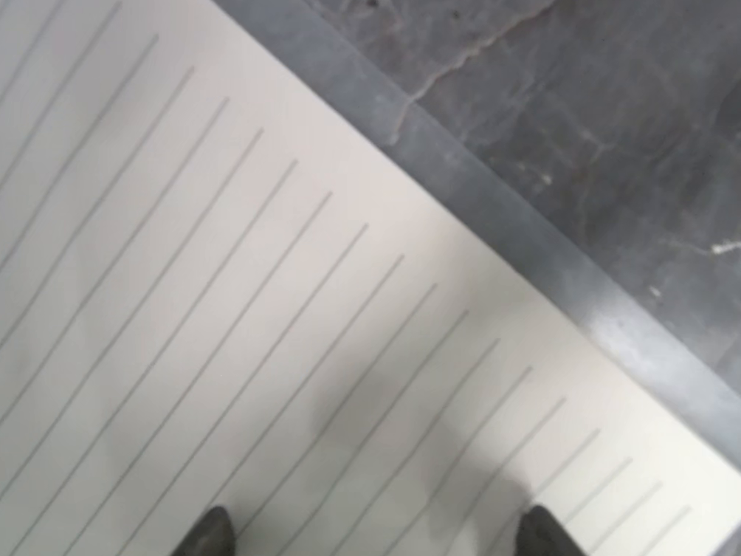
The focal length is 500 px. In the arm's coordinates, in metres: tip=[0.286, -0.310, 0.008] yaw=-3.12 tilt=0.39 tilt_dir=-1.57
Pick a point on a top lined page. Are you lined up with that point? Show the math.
Top lined page: at (70, 294)
Spot straight below the gripper: (379, 510)
Error right in the picture ≈ -0.059 m
Error up in the picture ≈ 0.041 m
Picture right, in the arm's axes = (cos(yaw), sin(yaw)) = (cos(-3.12), sin(-3.12)) = (-1.000, -0.022)
Picture up, in the arm's axes = (-sin(yaw), cos(yaw)) = (0.022, -1.000)
Move = error right * picture right + error up * picture up = -0.059 * (-1.000, -0.022) + 0.041 * (0.022, -1.000) = (0.060, -0.040) m
Target = tip + move = (0.286, -0.310) + (0.060, -0.040) = (0.346, -0.350) m
Distance to move = sqrt(0.060^2 + (-0.040)^2) = 0.072 m
Lined up (within 0.02 m)? 0.072 >= 0.02, so no
